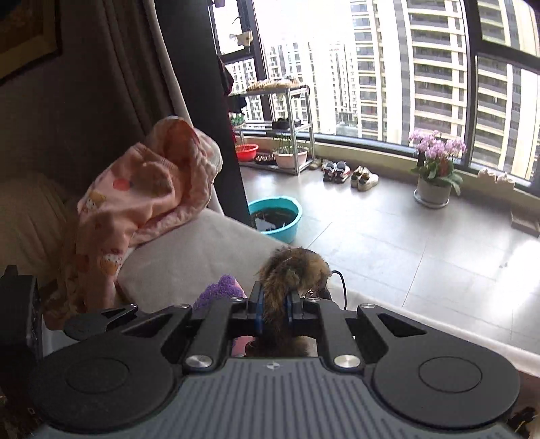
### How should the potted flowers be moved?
Hold the pot steady from its sides and keep it upright so the blooms aren't crushed.

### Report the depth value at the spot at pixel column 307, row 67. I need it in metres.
1.98

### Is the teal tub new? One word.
Unknown

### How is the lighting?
Bright daylight comes through the windows, while the left side of the room is much darker.

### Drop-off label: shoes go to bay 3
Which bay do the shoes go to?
Bay 3

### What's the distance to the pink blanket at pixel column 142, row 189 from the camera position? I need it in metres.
0.44

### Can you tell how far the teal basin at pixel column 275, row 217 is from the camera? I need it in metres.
1.55

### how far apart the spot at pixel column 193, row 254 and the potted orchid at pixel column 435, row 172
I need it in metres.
1.63

